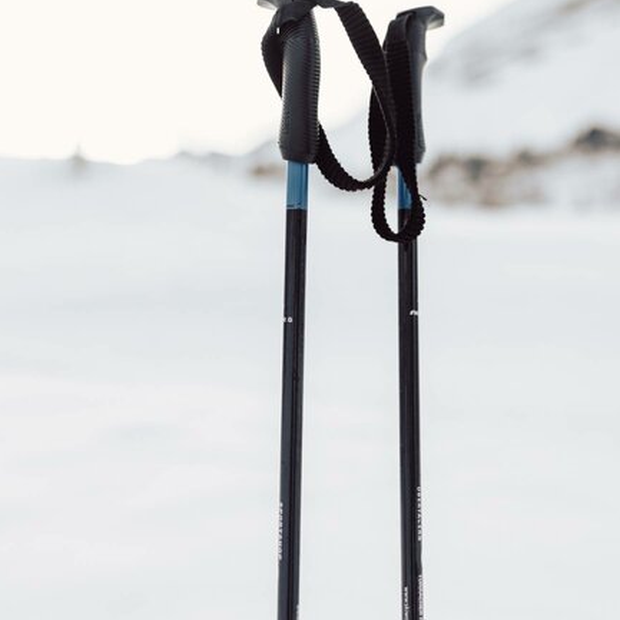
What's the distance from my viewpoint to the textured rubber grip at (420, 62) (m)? Approx. 1.27 m.
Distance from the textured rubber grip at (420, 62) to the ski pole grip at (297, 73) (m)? Approx. 0.12 m.
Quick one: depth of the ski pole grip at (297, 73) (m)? Approx. 1.22 m.
